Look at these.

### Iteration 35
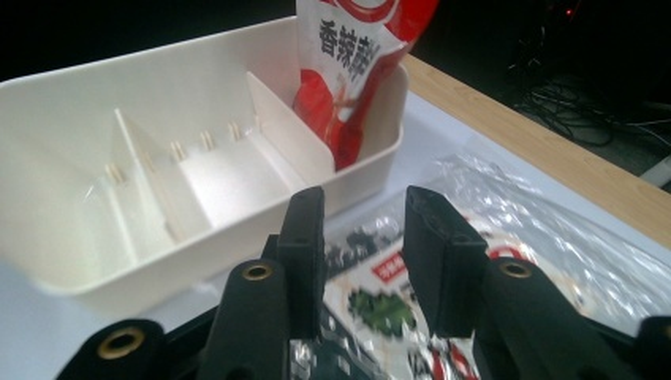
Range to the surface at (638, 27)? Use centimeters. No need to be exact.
Close to 141 cm.
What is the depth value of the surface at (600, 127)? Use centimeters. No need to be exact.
It's 151 cm away.
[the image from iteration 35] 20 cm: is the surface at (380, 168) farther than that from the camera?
Yes.

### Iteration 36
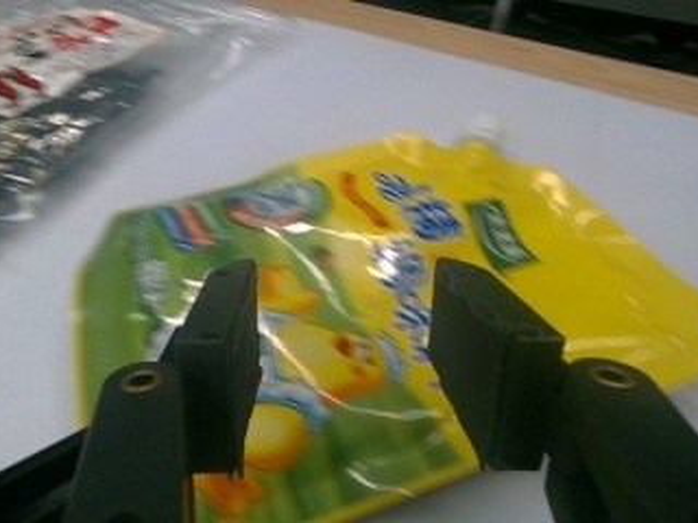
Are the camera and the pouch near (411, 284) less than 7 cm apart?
No.
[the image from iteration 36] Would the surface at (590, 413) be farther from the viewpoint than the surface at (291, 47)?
No.

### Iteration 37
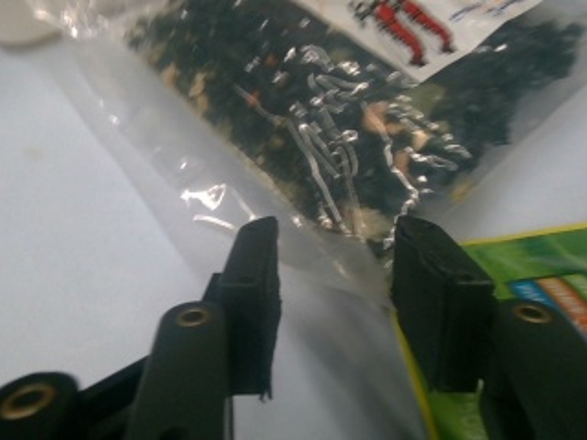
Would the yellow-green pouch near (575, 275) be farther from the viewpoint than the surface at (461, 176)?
No.
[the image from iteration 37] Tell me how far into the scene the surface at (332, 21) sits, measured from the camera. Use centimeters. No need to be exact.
Looks like 15 cm.

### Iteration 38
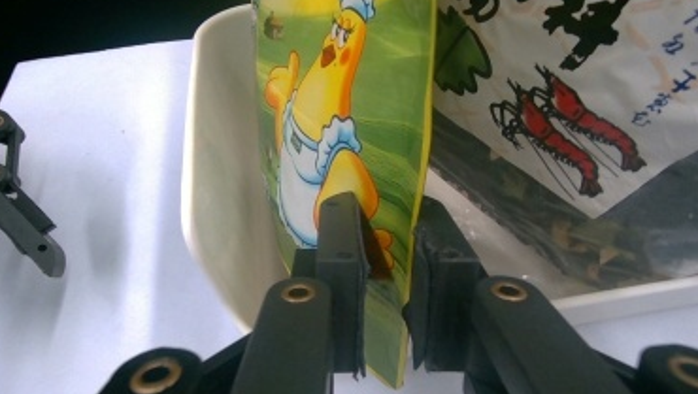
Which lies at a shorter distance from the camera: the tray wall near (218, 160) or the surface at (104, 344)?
The tray wall near (218, 160) is nearer the lens.
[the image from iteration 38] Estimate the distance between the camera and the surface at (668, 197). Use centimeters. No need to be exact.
About 12 cm.
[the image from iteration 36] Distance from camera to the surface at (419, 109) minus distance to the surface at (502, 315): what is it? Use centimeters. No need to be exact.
That's about 20 cm.
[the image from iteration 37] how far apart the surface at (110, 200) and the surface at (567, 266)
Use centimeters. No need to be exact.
That's roughly 15 cm.
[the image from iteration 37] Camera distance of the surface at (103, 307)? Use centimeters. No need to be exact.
13 cm, roughly.
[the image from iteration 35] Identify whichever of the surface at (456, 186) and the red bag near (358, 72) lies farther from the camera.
The more distant is the surface at (456, 186).
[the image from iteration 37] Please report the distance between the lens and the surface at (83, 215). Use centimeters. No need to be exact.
About 15 cm.
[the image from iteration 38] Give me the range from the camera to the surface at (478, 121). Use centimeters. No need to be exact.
It's 14 cm away.
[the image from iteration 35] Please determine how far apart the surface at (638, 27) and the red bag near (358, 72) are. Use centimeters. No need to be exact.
About 182 cm apart.
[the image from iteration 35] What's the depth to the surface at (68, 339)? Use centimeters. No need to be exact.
Estimated at 19 cm.
